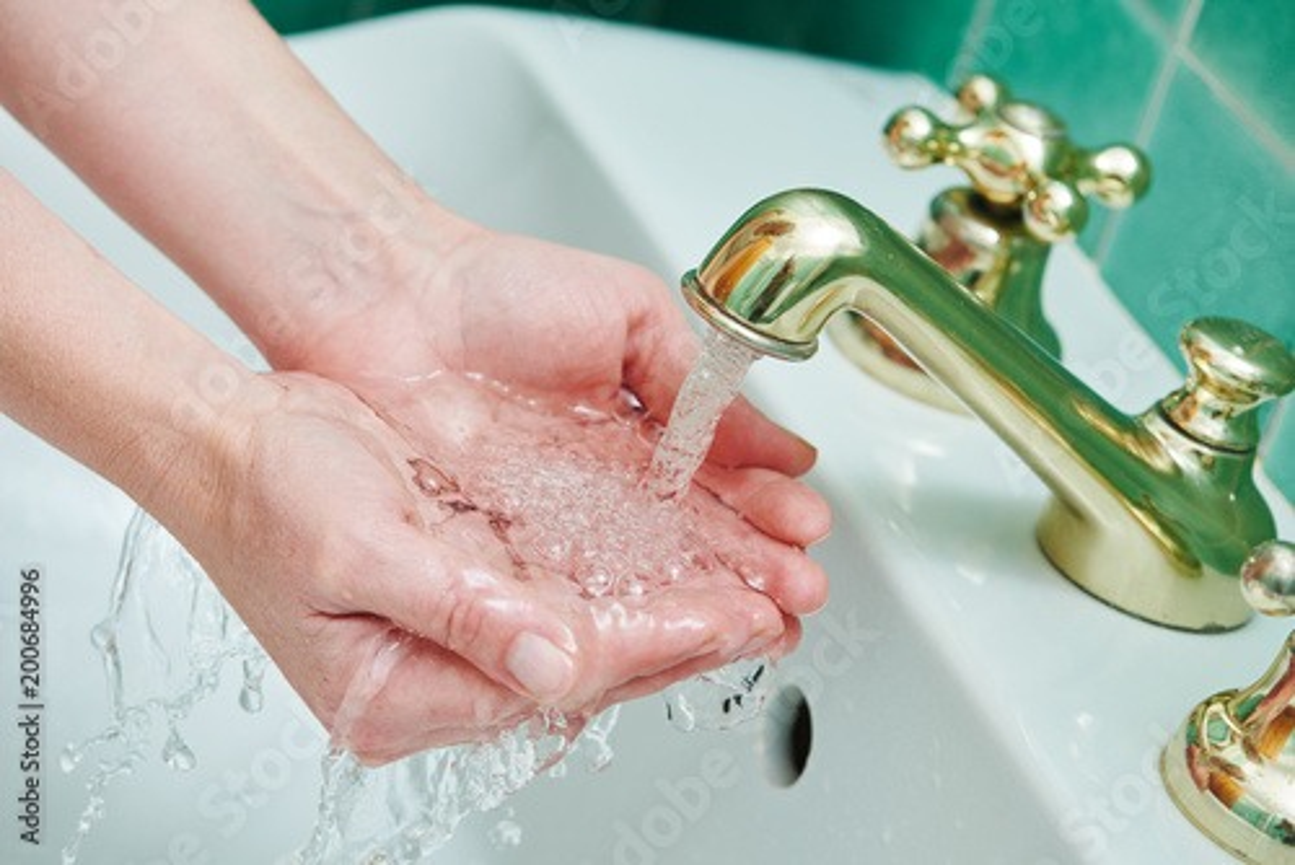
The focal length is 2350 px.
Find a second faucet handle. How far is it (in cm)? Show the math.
Pixel: (1021, 159)
Opposite edges: (892, 117), (1138, 198)
Apparent size = √((1138 - 892)² + (198 - 117)²) = 259 px
Physical size ≈ 7.2 cm
Depth = focal length · physical size / apparent size = 2350 · 7.2 / 259 = 65.3 cm
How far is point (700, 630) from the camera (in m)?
0.544
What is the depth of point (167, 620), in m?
0.691
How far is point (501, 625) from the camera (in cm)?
52.3
